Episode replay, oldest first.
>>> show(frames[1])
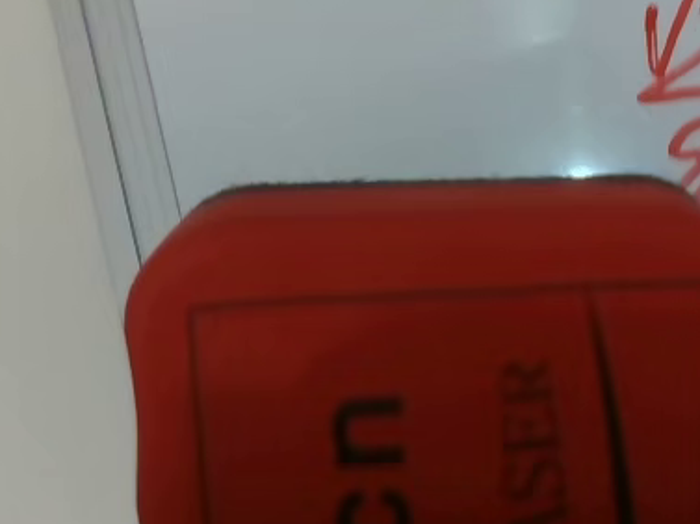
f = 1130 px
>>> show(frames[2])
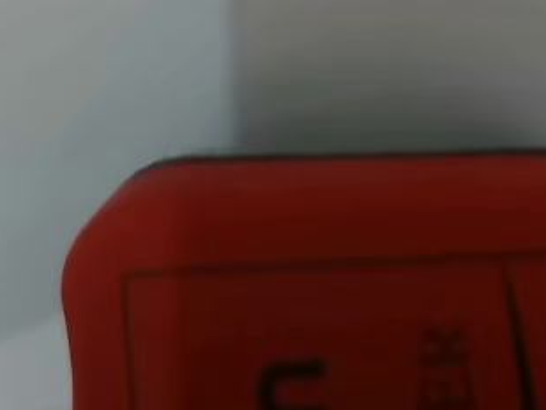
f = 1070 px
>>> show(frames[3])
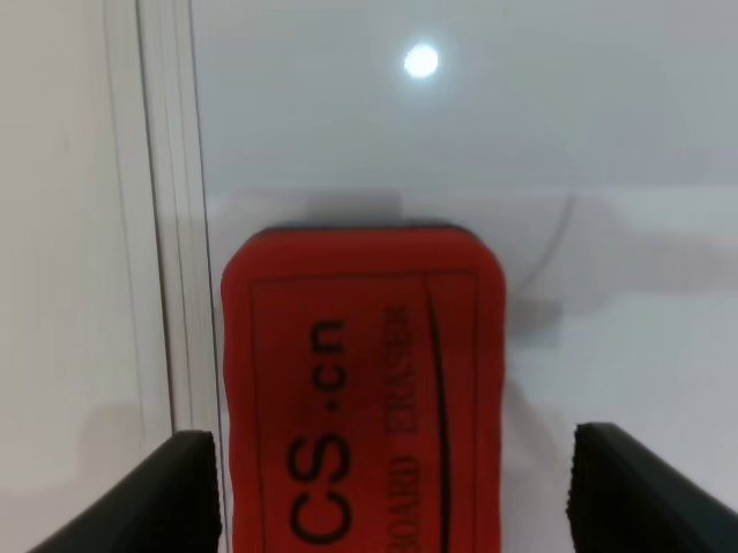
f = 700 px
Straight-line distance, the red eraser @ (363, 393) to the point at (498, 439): 3.1 cm.
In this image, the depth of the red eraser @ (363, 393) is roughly 14.7 cm.
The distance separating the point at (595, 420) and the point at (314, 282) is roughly 8.1 cm.
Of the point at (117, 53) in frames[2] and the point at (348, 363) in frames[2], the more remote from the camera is the point at (117, 53) in frames[2].
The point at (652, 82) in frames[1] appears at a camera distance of 22.8 cm.
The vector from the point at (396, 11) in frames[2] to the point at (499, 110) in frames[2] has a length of 1.5 cm.
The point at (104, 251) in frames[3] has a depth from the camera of 15.8 cm.
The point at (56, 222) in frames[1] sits 24.1 cm from the camera.
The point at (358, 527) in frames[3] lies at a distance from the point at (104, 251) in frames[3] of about 8.2 cm.
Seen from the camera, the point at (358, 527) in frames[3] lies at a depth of 15.1 cm.
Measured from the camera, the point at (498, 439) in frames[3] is 15.2 cm away.
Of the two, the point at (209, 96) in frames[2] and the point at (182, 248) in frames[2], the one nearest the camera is the point at (182, 248) in frames[2].
